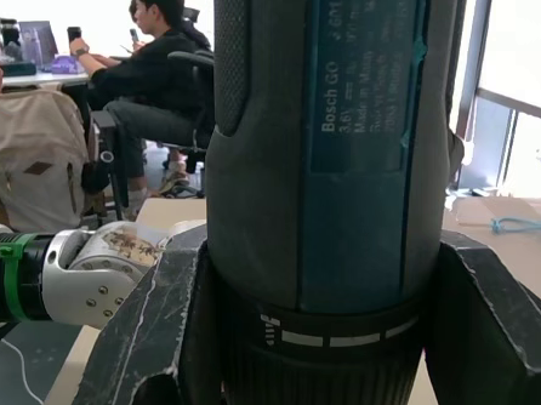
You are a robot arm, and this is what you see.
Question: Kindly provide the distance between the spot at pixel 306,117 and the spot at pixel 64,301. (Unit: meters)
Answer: 0.287 m

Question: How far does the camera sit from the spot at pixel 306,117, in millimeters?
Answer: 60 mm

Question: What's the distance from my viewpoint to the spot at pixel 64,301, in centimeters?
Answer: 30.4 cm

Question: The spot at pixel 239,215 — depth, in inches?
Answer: 2.7 in

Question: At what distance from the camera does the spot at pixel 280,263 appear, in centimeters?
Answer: 6.7 cm

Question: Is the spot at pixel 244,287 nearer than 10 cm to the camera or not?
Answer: yes

